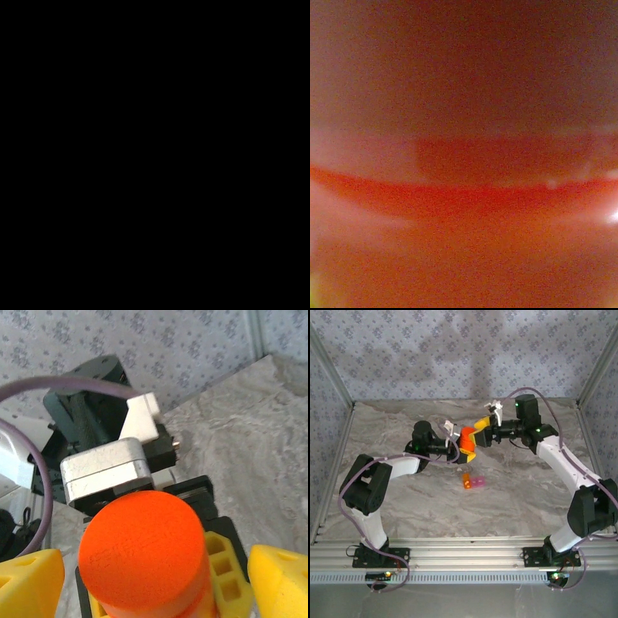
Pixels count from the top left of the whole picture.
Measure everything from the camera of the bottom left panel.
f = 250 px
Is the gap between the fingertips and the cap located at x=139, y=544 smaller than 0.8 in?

yes

